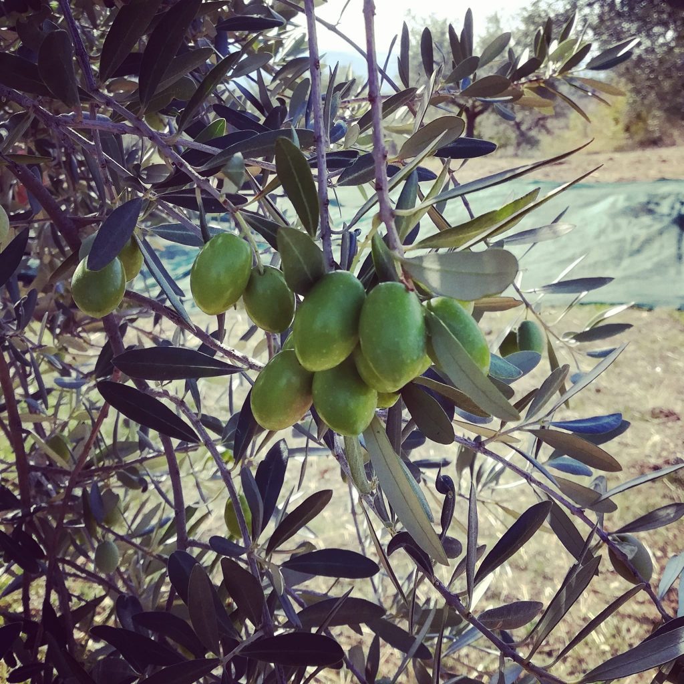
Which has the lower depth value, the green olive at x=393, y=334 or the olive leaf at x=401, y=491?
The green olive.
open gripper how much for the green olive at x=393, y=334? (in millimeters)
Approx. 15 millimetres.
What's the span of the green olive at x=393, y=334 along its longest direction? (in millimeters)
Approx. 24 millimetres.
Tell me the distance from the viewpoint to the cluster of green olives at x=355, y=353. (in millimeters)
Approx. 198 millimetres.
How big is the cluster of green olives at x=355, y=353 along its longest side? (in millimeters)
Approx. 57 millimetres.
Along the viewing direction, how far away is the narrow green leaf at x=497, y=178? (in millimeters)
Approx. 184 millimetres.
